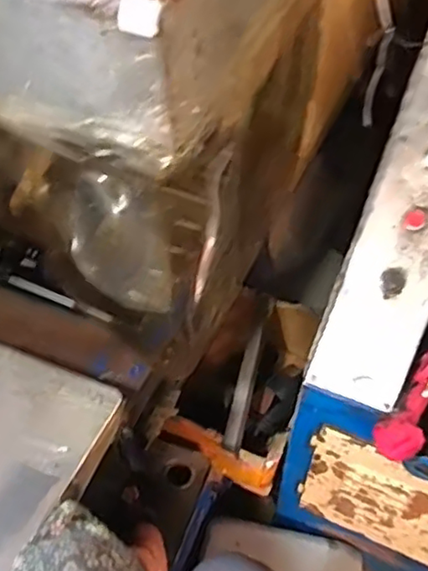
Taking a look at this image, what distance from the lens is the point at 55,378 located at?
770 mm

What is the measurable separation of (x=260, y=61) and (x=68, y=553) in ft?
1.891

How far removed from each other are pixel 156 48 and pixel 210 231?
0.291 metres

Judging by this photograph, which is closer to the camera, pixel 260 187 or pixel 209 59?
pixel 209 59

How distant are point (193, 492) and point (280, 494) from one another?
0.187 m

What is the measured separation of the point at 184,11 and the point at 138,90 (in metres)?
0.077

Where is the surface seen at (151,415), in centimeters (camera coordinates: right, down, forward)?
(-10.4, 21.5, 100.4)

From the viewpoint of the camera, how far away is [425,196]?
2.960ft

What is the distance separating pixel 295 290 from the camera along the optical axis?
1.574 metres

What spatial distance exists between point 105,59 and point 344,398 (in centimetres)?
57.5

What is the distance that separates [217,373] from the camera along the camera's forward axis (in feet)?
4.465

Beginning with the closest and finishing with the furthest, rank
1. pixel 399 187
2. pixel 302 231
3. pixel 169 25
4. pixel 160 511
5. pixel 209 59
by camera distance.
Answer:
pixel 169 25
pixel 209 59
pixel 399 187
pixel 160 511
pixel 302 231

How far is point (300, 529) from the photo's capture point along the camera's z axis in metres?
1.236

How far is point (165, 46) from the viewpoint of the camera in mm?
546

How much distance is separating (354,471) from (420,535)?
7.19 inches

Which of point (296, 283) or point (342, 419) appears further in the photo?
point (296, 283)

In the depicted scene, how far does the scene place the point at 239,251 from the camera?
0.968 m

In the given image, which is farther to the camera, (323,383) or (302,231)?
(302,231)

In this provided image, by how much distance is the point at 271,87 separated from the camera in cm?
84.4

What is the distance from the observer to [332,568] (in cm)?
117.2

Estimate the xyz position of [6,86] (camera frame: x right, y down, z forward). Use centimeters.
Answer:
(-21.4, -20.3, 64.2)

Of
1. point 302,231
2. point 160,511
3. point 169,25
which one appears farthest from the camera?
point 302,231

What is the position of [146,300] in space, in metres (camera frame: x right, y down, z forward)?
(-0.112, 0.026, 1.015)
